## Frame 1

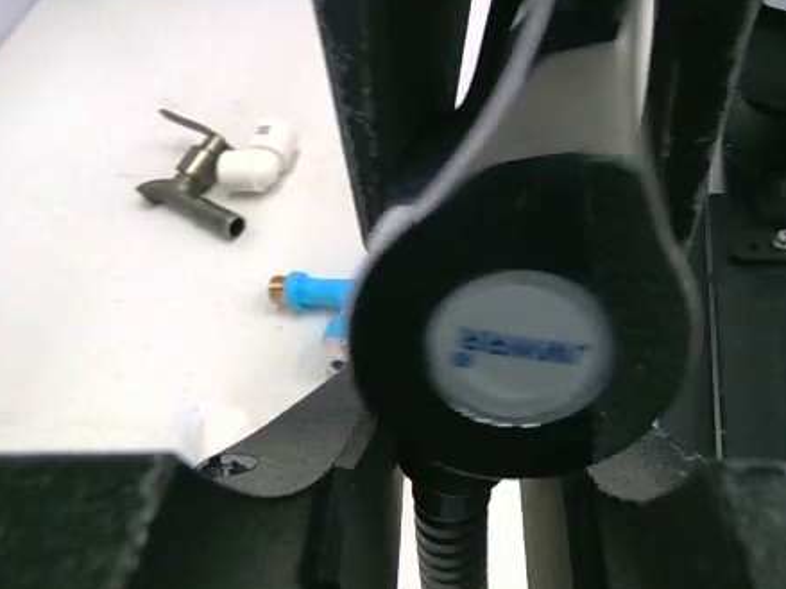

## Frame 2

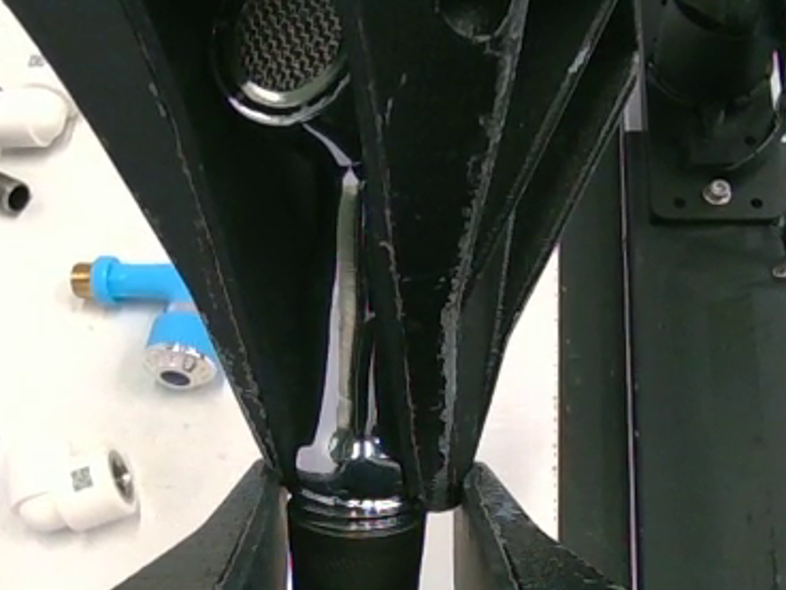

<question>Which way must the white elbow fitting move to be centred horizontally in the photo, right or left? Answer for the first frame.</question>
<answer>right</answer>
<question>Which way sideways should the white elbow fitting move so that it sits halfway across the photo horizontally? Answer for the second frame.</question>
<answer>right</answer>
